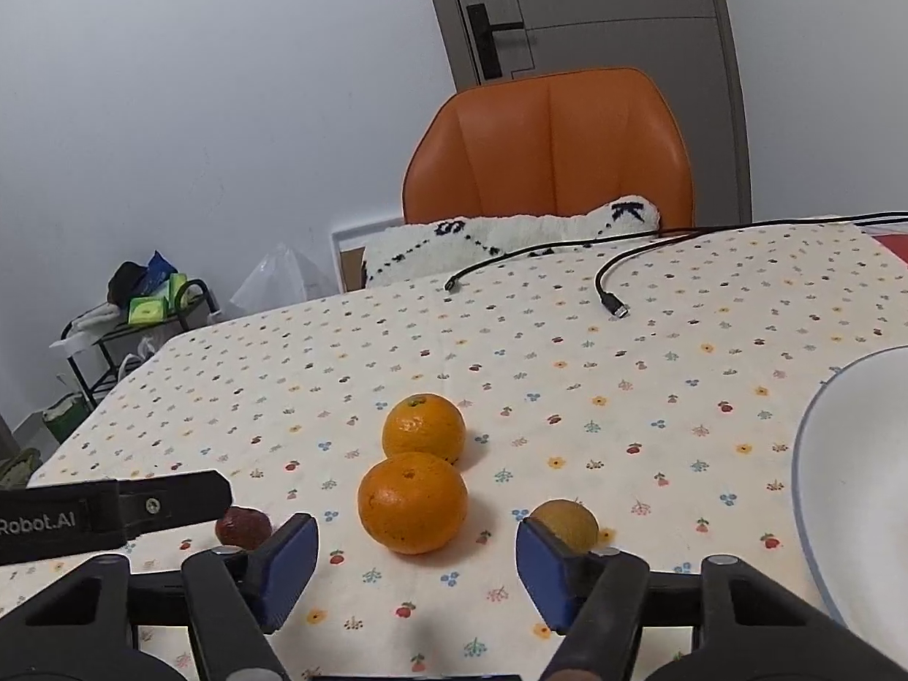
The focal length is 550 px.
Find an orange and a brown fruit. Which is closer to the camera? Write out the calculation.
Orange: pixel (414, 500), depth: about 20.5 cm
Brown fruit: pixel (243, 527), depth: about 23.1 cm
Depths: 20.5 < 23.1
Closer to the camera: orange
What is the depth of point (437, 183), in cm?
86.1
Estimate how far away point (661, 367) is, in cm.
28.2
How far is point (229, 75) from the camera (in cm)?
146.0
